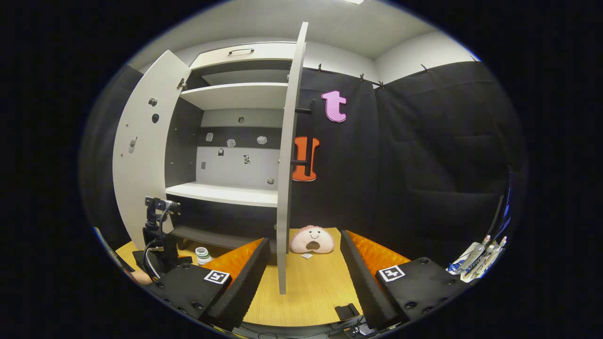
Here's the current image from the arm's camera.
Q1. What's the distance to point (x=336, y=110) from the camera position in cm? Leave out the unit.
A1. 100.1

Q2. What's the distance to point (x=191, y=95) from the camera position in cm? Leave out the unit.
A2. 44.4

Q3. What's the distance to point (x=403, y=170) from the camera position in cm? Leave out the unit.
A3. 91.2

